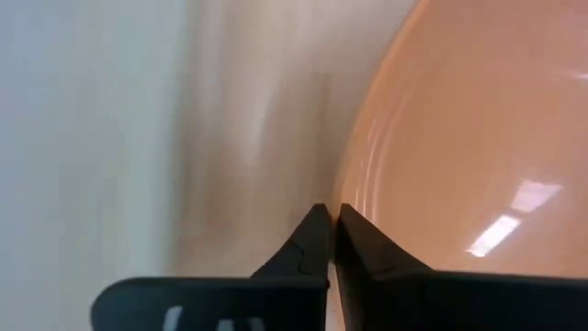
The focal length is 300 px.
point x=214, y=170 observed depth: 5 in
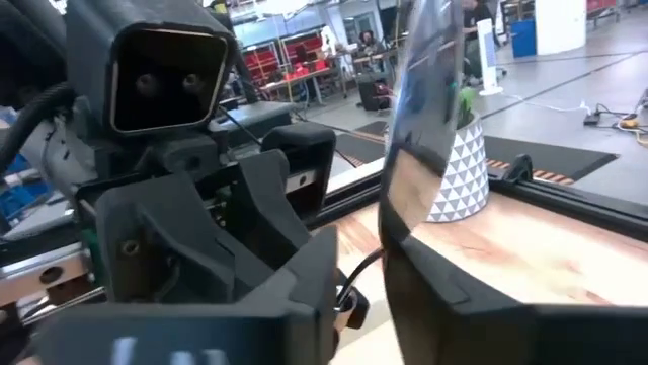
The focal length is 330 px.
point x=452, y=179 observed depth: 17 in
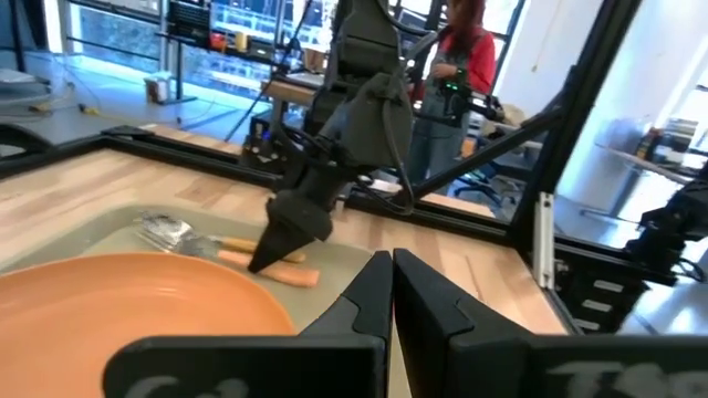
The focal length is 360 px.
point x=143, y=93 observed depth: 154 in
